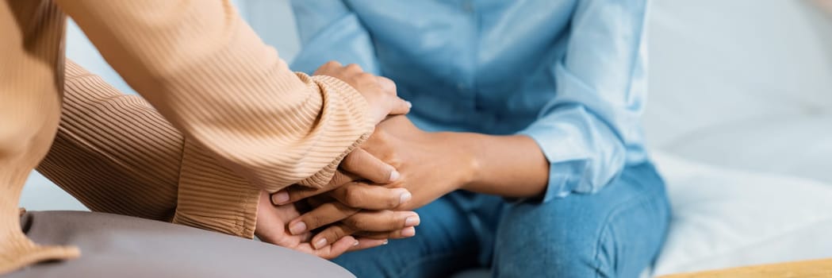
<question>Do you know how wide the sweater cuff located at (353, 110) is (meters)? Round it. Format: JSON</question>
<answer>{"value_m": 0.1}</answer>
<question>Find the distance between the ribbed sleeve located at (140, 163) and the camera. (Unit: meters) Round it. Format: JSON</question>
<answer>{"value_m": 1.3}</answer>
